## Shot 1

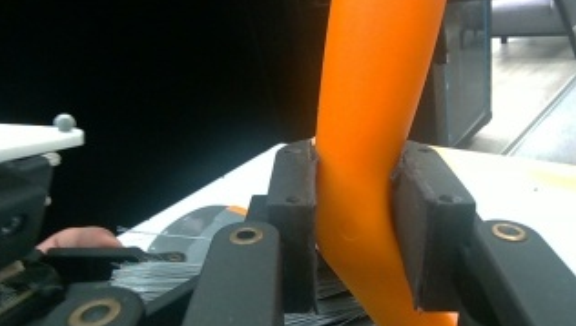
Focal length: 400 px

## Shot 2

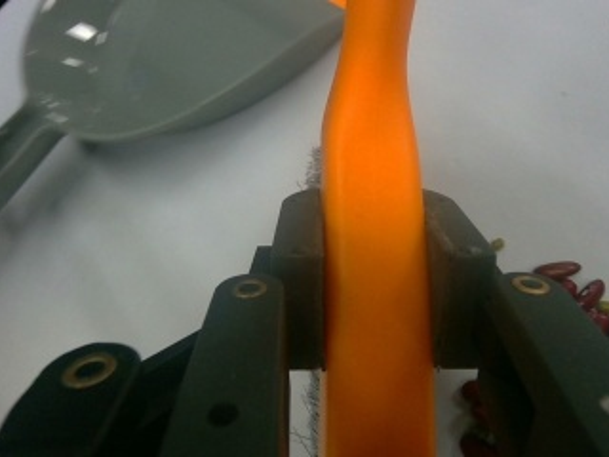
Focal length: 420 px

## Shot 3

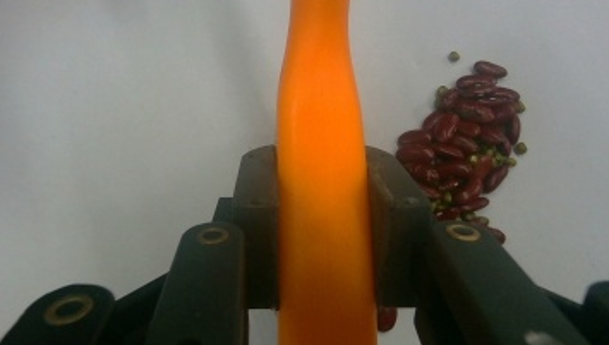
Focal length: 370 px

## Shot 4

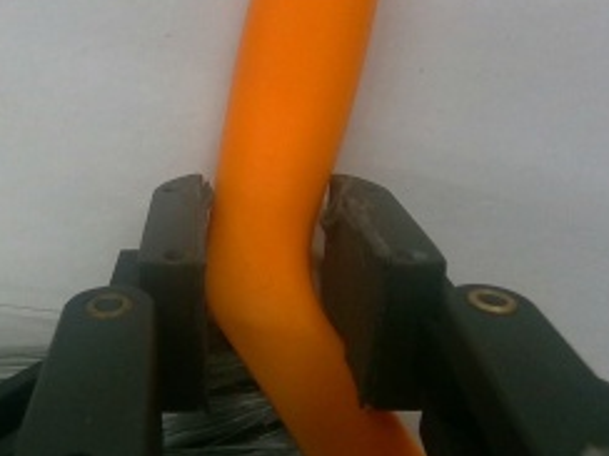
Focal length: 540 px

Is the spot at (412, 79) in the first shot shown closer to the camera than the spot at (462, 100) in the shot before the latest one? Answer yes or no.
yes
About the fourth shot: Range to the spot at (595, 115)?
approx. 12.4 centimetres
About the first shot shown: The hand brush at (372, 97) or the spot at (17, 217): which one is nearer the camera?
the hand brush at (372, 97)
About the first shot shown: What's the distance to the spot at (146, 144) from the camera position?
approx. 118.5 centimetres
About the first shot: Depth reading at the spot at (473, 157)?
approx. 51.0 centimetres
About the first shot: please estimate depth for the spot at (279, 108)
approx. 157.6 centimetres
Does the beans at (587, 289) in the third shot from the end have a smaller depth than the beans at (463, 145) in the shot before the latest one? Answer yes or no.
yes
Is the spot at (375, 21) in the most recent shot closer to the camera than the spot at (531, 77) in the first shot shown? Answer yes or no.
yes
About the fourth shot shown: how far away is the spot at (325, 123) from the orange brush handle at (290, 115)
approx. 0.6 centimetres
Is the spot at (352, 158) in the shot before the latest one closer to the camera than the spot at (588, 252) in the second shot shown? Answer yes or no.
yes
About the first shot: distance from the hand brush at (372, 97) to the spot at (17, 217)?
approx. 12.3 centimetres
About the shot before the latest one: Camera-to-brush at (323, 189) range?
approx. 7.8 centimetres
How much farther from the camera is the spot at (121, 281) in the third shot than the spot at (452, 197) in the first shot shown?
8.7 centimetres
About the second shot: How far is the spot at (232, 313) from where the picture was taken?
approx. 6.6 centimetres
